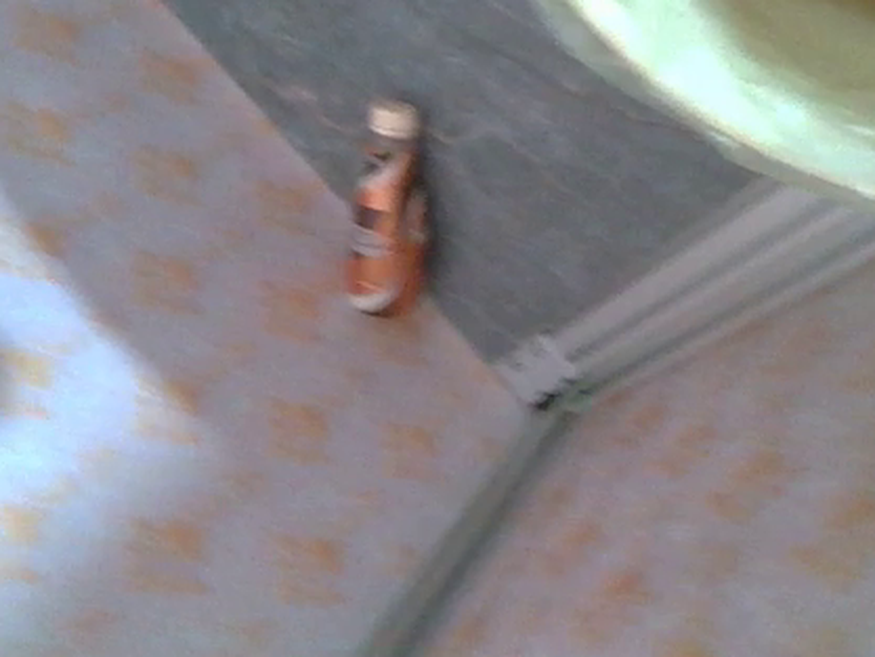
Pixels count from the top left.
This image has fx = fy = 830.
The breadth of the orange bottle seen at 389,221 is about 56 mm.
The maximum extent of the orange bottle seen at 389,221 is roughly 166 mm.
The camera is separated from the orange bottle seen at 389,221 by 613 mm.
